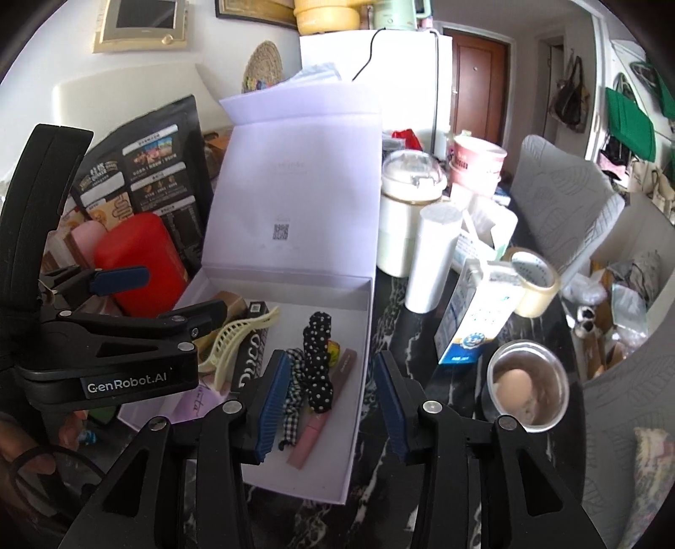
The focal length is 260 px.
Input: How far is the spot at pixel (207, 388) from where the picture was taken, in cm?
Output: 23 centimeters
